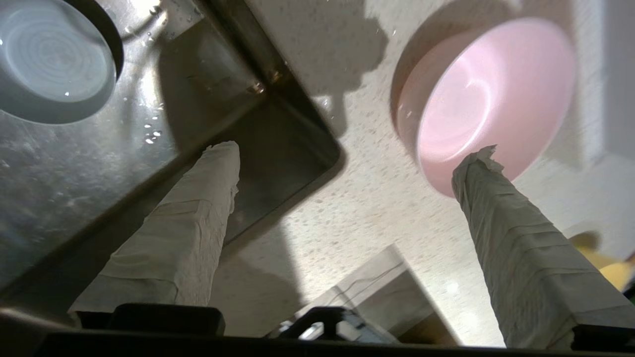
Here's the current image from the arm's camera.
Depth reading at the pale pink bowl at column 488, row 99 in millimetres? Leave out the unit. 248
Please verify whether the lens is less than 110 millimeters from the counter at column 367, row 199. Nope
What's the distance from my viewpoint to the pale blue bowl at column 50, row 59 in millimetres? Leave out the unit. 320
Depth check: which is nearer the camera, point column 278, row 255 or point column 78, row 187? point column 278, row 255
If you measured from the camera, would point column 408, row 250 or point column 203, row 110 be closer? point column 408, row 250
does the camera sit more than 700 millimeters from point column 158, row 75 Nope
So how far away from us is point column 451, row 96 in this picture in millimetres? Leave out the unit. 238
